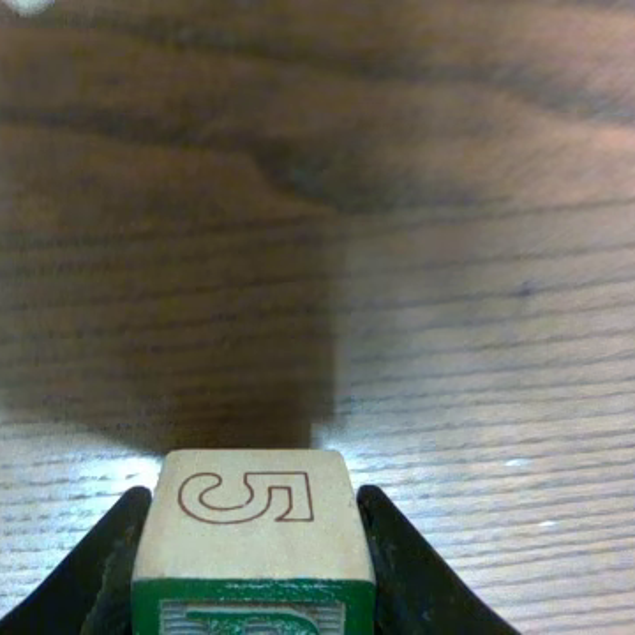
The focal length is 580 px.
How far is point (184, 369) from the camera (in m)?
0.104
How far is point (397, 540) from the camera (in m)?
0.073
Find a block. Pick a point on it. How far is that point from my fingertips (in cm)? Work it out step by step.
Where the fingertips would meet: pixel (237, 520), depth ≈ 9.5 cm
Block: pixel (251, 556), depth ≈ 7.4 cm
Forward = object depth - fingertip depth = 7.4 - 9.5 = -2.1 cm
Right of the fingertips ≈ 0.2 cm
Down from the fingertips ≈ -0.3 cm
Straight-line distance = sqrt(forward^2 + right^2 + down^2) = sqrt((-2.1)^2 + 0.2^2 + (-0.3)^2) = 2.1 cm
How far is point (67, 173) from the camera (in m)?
0.093
